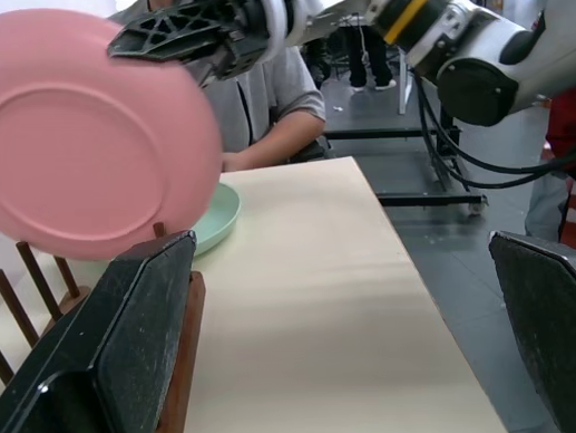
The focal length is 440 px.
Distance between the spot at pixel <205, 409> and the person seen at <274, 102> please 81.3 centimeters
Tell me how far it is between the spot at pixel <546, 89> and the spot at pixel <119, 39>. 28.4 centimeters
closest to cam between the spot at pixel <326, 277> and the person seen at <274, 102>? the spot at pixel <326, 277>
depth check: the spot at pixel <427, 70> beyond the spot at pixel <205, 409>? yes
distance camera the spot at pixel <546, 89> 30.2 centimeters
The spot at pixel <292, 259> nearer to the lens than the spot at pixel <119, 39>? no
